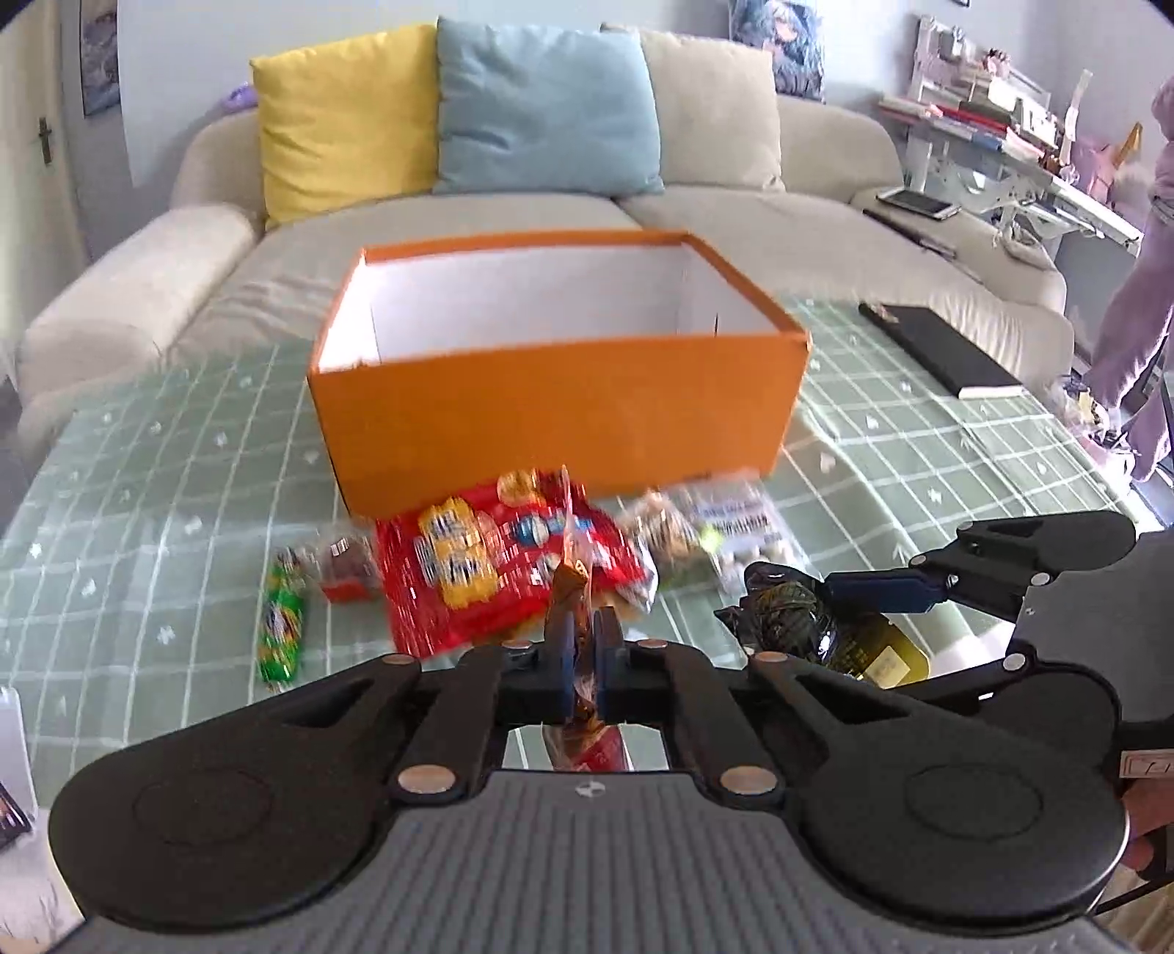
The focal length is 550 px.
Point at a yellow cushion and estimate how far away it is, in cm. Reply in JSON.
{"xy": [348, 114], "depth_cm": 79.2}
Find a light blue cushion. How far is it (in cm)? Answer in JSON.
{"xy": [540, 107], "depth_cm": 83.1}
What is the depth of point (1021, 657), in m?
0.112
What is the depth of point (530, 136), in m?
0.851
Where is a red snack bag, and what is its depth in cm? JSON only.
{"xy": [467, 568], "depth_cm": 25.0}
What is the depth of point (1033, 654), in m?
0.110
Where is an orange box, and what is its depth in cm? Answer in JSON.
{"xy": [629, 359], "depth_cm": 28.4}
